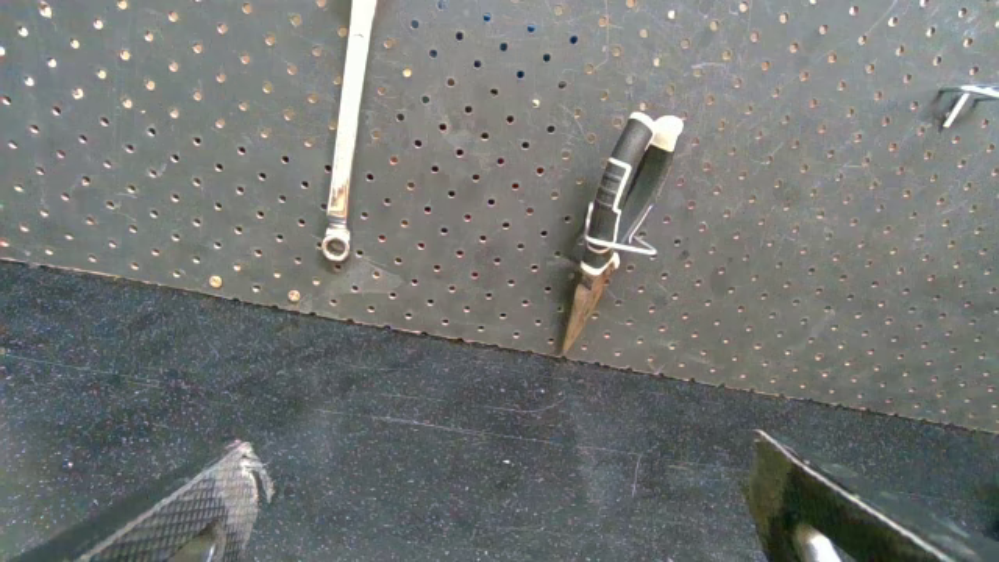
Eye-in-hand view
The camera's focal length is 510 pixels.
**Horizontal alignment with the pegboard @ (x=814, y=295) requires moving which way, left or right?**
Right

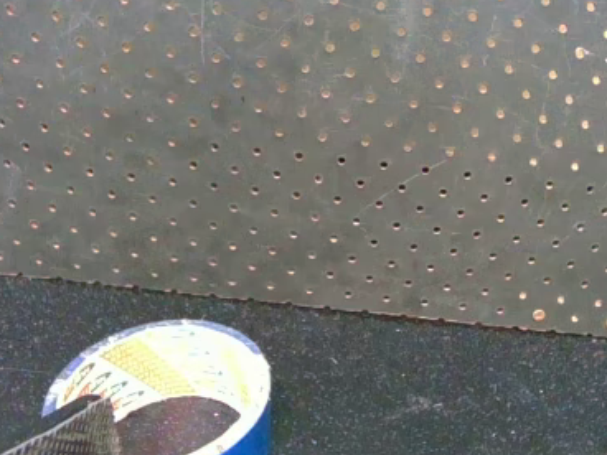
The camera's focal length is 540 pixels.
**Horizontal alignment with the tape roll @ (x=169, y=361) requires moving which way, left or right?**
Left

